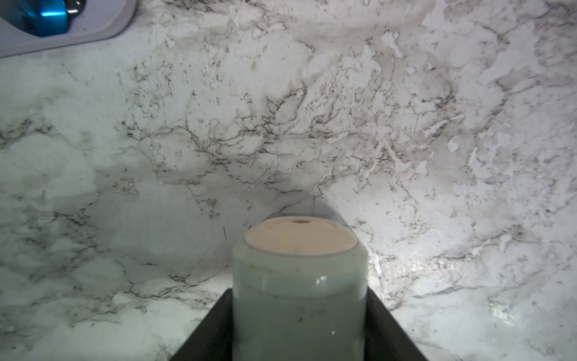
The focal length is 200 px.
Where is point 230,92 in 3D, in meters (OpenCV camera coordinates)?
(-0.047, -0.063, 0.149)

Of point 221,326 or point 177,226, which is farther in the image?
point 177,226

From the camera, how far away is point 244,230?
0.15 metres

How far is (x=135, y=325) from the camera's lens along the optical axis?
163 millimetres

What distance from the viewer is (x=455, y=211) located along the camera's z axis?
0.14 meters

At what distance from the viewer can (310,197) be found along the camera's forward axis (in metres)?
0.15

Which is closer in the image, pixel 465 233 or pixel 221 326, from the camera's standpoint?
pixel 221 326

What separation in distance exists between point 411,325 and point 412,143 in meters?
0.12

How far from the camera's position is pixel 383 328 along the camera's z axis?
6.8cm

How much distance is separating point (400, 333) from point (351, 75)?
14.0cm

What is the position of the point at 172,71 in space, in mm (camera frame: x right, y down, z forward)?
(-92, -79, 151)

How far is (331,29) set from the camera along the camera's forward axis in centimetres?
14.2

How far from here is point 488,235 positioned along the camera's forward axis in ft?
0.46

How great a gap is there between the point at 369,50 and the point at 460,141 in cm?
8.6

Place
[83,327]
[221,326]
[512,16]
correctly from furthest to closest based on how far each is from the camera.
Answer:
[83,327] → [512,16] → [221,326]

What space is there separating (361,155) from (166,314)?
0.624ft

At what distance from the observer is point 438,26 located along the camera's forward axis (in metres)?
0.14
